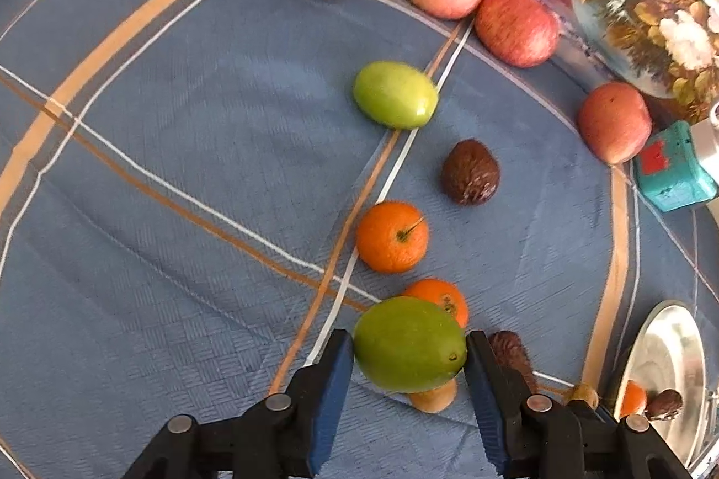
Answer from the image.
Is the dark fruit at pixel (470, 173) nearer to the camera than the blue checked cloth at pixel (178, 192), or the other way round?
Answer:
The blue checked cloth
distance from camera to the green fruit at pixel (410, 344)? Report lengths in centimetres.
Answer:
10.3 centimetres
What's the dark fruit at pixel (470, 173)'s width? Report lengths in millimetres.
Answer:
36 millimetres
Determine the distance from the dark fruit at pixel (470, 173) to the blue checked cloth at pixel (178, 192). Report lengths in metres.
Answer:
0.157 metres
